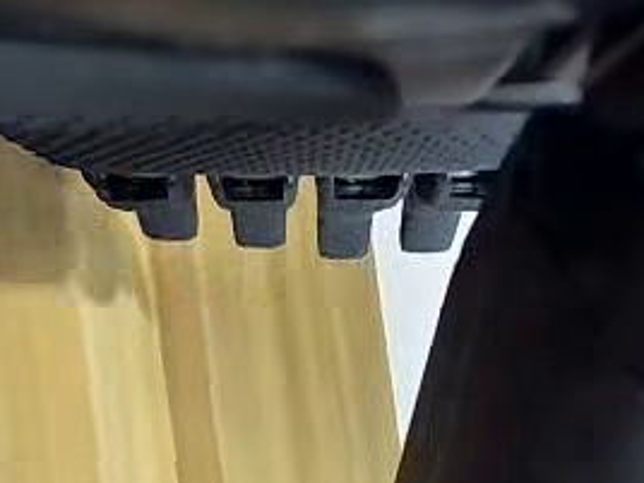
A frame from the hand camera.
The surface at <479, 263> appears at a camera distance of 6.2 cm.
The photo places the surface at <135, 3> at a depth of 5.3 cm.
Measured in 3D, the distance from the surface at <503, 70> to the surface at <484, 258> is 1.5 cm.
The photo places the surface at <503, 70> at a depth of 5.7 cm.
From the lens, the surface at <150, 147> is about 7.9 cm away.
